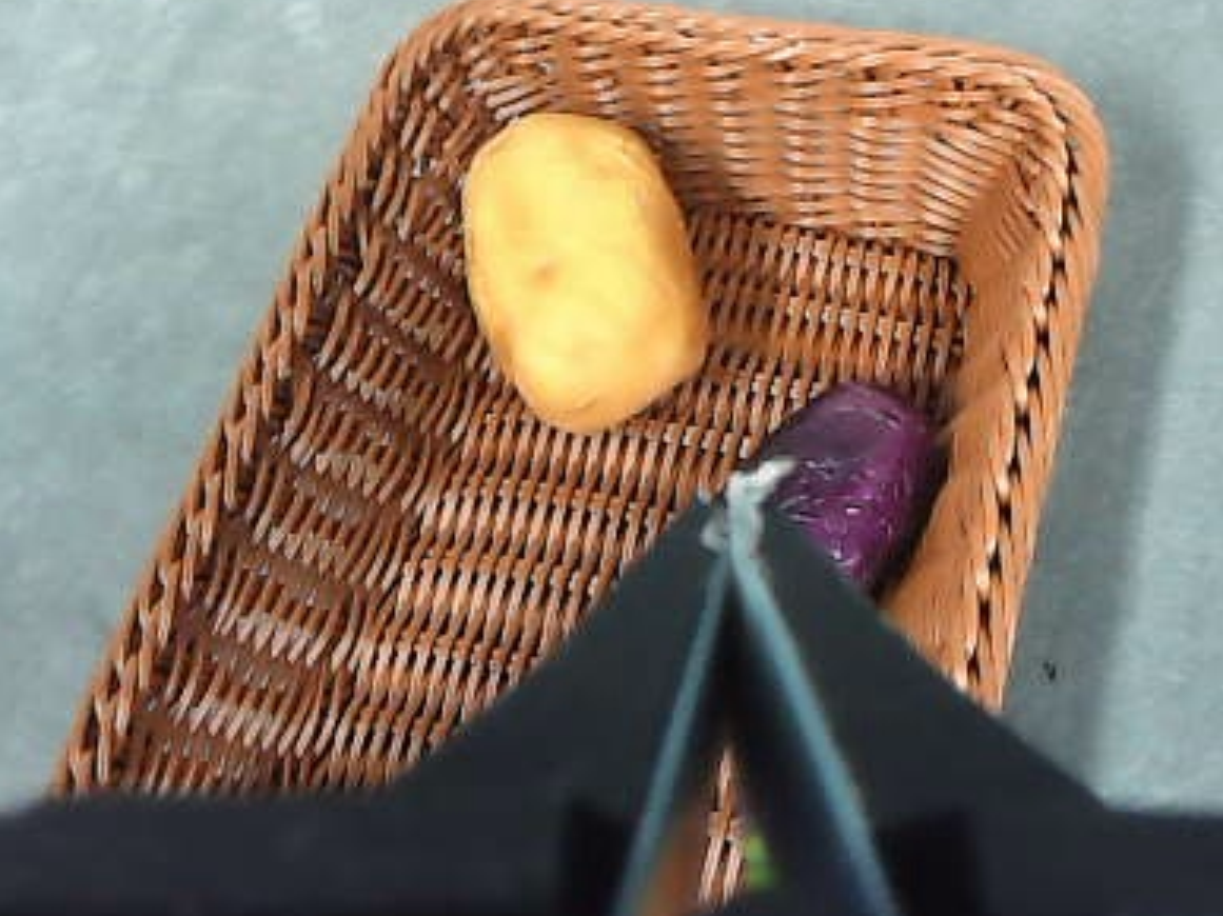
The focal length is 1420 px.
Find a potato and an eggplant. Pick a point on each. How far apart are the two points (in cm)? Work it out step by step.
Potato: at (586, 266), depth ≈ 33.9 cm
Eggplant: at (854, 475), depth ≈ 32.4 cm
Gap in the image plane ≈ 7.9 cm
Depth gap = 33.9 - 32.4 = 1.5 cm
Distance = √(gap in the image plane² + depth gap²) = √(7.9² + 1.5²) = 8.0 cm
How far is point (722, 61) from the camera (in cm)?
37.2
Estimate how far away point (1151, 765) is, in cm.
33.3
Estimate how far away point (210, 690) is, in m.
0.333
